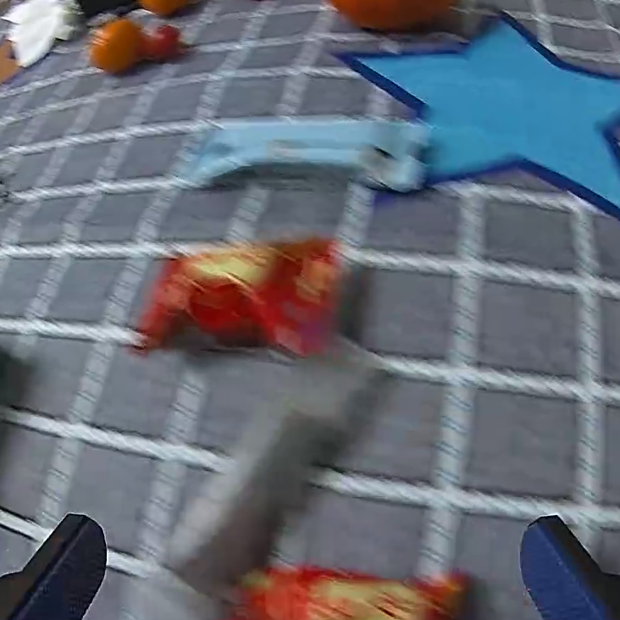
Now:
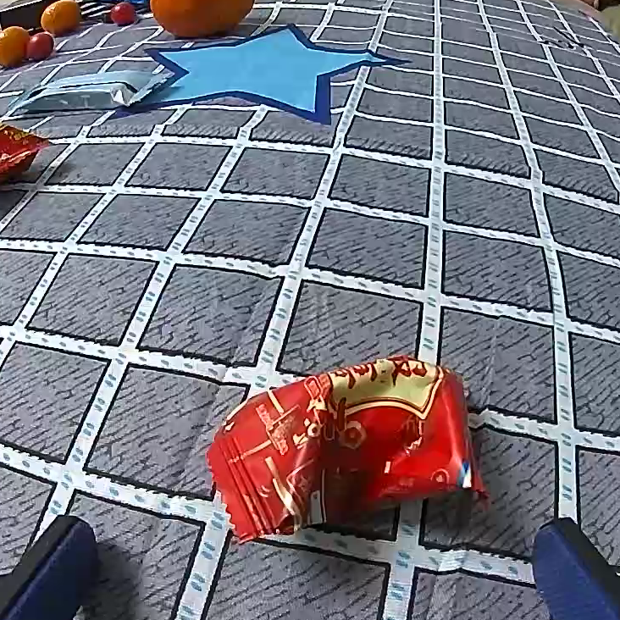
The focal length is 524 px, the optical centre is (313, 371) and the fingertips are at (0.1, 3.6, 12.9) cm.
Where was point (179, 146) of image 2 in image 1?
[515, 288]
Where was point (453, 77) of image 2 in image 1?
out of view
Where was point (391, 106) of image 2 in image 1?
out of view
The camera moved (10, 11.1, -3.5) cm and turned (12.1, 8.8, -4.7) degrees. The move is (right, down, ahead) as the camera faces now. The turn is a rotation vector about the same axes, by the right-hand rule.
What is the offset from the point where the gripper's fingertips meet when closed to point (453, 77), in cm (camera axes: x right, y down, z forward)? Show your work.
Match in image 1: out of view, so can't triangulate
Depth by eye ≈ 26.3 cm
Right of the camera ≈ 8.2 cm
Down from the camera ≈ -17.2 cm
From the fingertips = (right, down, depth) − fingertips = (8.2, -17.2, 26.3) − (0.1, 3.6, 12.9) = (8.1, -20.8, 13.4) cm
Between the fingers? no
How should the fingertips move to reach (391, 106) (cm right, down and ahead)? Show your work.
Match in image 1: out of view, so can't triangulate
Depth by eye ≈ 23.3 cm
Right of the camera ≈ 3.9 cm
Down from the camera ≈ -13.1 cm
From the fingertips = (right, down, depth) − fingertips = (3.9, -13.1, 23.3) − (0.1, 3.6, 12.9) = (3.8, -16.7, 10.4) cm
Between the fingers? no
